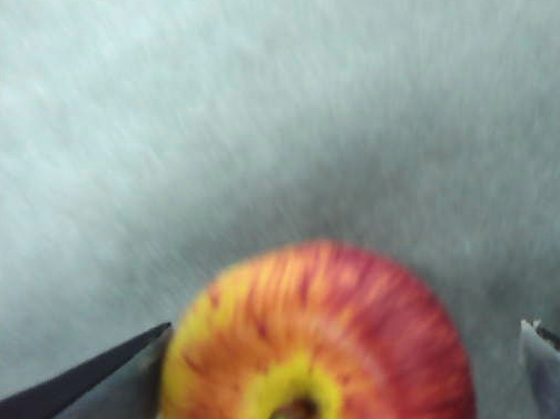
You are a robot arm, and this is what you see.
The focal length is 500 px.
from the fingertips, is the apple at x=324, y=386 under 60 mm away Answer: Yep
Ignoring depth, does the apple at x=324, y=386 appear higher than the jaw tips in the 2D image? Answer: Nope
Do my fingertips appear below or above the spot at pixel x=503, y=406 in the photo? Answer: Above
